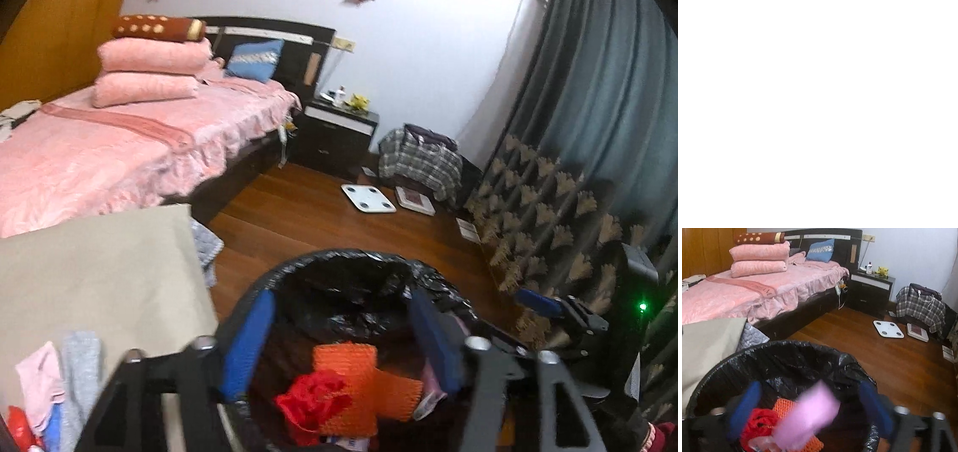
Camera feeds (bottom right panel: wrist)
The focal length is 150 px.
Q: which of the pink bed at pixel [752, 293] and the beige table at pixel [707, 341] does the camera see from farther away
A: the pink bed
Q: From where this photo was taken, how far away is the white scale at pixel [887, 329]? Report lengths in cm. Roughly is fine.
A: roughly 141 cm
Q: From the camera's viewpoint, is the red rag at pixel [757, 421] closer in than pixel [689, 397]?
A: no
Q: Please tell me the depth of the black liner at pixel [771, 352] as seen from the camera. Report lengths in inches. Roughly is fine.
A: roughly 13 in
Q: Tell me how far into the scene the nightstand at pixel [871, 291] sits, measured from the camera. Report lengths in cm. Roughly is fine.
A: roughly 150 cm
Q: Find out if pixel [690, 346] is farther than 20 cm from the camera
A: yes
